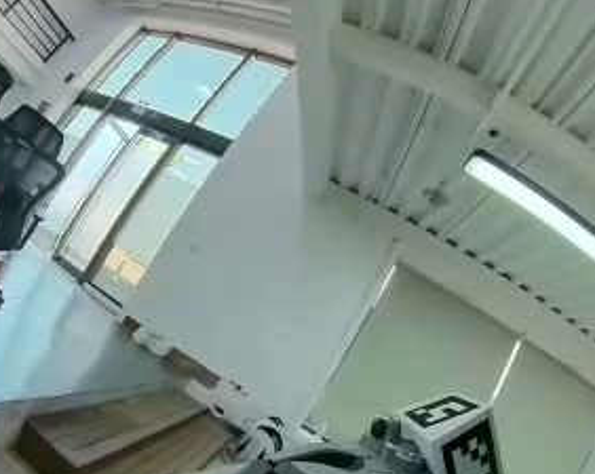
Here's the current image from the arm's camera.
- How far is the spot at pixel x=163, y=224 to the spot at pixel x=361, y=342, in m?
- Approx. 2.848 meters
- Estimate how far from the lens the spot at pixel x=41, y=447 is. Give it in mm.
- Approx. 921 millimeters
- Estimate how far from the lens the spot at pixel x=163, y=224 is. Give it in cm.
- Approx. 398.7 centimeters
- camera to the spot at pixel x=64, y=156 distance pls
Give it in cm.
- Approx. 449.0 centimeters
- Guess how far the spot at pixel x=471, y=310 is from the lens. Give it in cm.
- Approx. 331.3 centimeters
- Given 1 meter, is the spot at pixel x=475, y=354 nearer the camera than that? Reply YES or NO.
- NO
